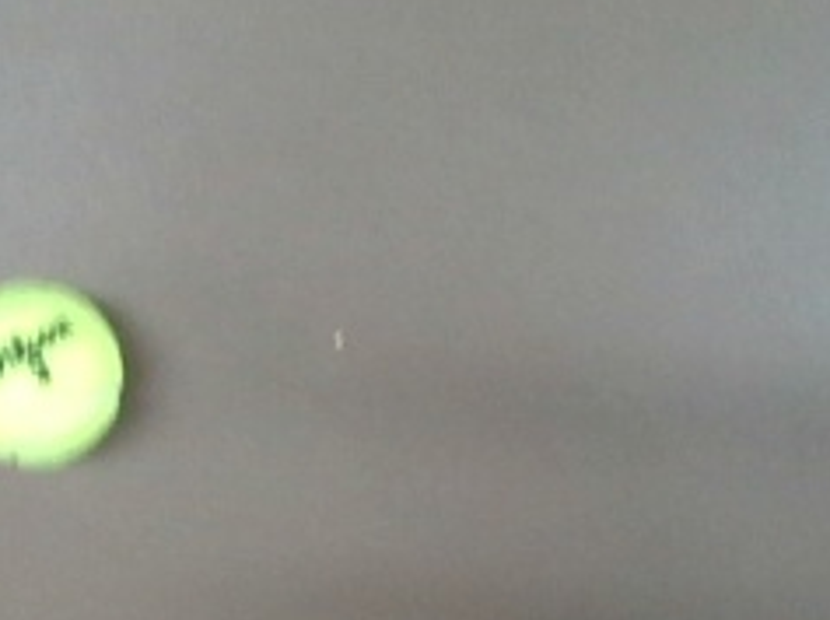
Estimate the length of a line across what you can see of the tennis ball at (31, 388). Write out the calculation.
True size ≈ 7.0 cm
Opposite edges: (31, 281), (31, 467)
Apparent size = 467 − 281 = 186 px
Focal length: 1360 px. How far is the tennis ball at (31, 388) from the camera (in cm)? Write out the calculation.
Distance = focal length × true size / apparent size = 1360 × 7.0 / 186 = 51.2 cm
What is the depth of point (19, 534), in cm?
57.0
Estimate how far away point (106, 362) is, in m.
0.51
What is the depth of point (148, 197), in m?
0.55
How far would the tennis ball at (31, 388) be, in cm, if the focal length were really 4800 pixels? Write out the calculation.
Distance = focal length × true size / apparent size = 4800 × 7.0 / 186 = 180.6 cm
